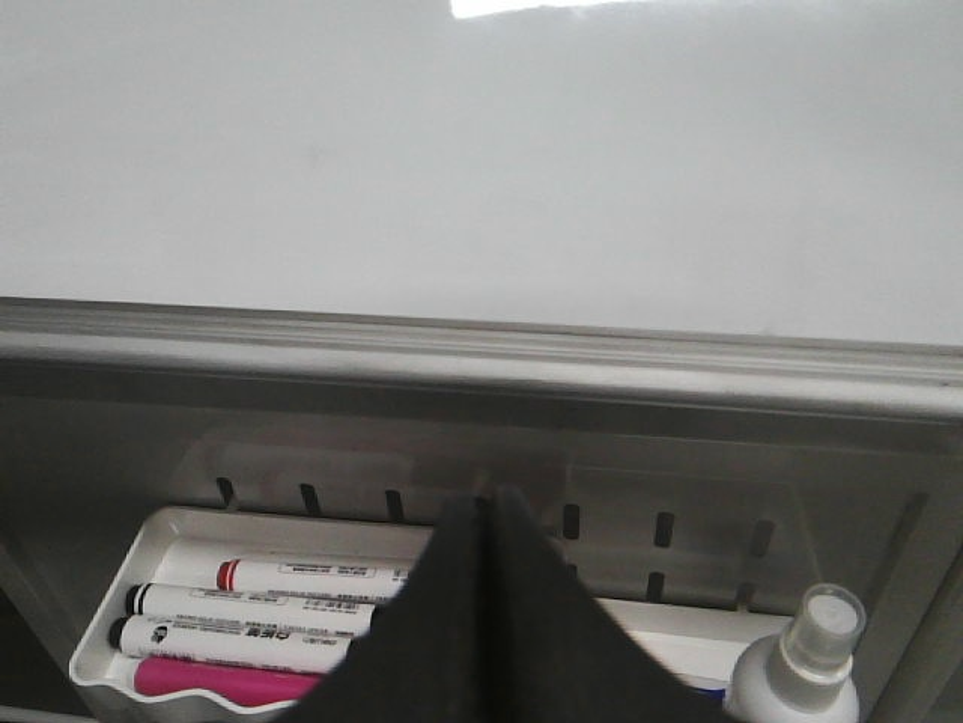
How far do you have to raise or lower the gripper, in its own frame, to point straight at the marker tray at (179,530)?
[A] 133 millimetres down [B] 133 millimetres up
[A] 133 millimetres down
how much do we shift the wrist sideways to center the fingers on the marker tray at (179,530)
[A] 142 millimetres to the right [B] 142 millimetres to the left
[B] 142 millimetres to the left
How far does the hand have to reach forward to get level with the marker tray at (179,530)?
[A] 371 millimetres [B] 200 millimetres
[B] 200 millimetres
